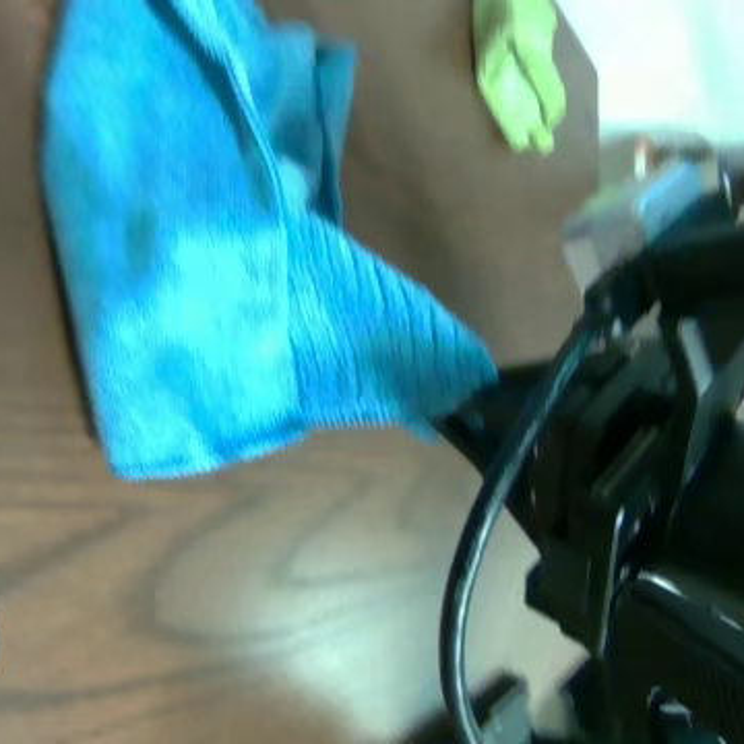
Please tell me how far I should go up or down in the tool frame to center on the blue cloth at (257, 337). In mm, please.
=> Down 44 millimetres.
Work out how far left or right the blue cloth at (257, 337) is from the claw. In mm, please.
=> Left 14 millimetres.
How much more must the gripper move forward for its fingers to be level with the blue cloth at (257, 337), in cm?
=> About 20.1 centimetres.
